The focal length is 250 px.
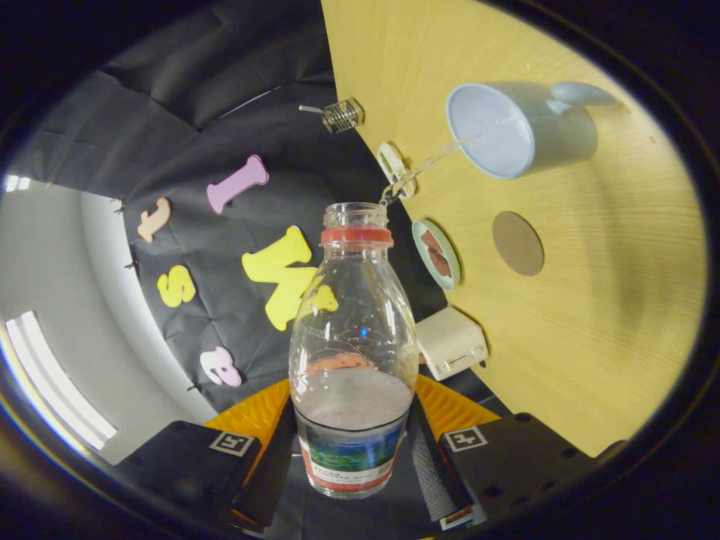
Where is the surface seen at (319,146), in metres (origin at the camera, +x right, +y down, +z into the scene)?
(-0.142, -0.518, 0.784)

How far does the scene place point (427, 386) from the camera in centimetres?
11.3

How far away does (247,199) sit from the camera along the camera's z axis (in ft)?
2.751

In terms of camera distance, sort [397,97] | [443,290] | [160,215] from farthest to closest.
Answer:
1. [160,215]
2. [443,290]
3. [397,97]

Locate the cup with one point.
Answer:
(521, 130)

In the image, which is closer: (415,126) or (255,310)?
(415,126)

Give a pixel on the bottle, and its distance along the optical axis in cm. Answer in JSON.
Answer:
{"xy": [353, 352], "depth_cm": 8.9}

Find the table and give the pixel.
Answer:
(581, 338)

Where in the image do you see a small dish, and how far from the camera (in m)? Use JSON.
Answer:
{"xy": [436, 255], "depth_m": 0.645}

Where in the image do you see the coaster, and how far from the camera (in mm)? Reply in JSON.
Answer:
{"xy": [517, 244], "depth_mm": 306}

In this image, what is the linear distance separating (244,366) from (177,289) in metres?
0.534

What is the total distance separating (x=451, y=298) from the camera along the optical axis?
29.63 inches

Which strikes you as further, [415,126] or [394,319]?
[415,126]

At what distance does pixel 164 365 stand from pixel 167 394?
466 millimetres

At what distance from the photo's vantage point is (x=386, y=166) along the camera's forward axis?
2.105ft

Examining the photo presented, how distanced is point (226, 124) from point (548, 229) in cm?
121.0

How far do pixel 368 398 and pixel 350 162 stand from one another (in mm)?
851

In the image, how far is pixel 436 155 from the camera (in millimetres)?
395

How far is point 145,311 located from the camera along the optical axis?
1110 millimetres

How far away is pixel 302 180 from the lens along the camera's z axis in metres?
0.807

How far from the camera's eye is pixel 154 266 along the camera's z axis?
94.6 cm

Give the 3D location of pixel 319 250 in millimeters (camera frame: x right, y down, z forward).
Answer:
(-137, -76, 836)
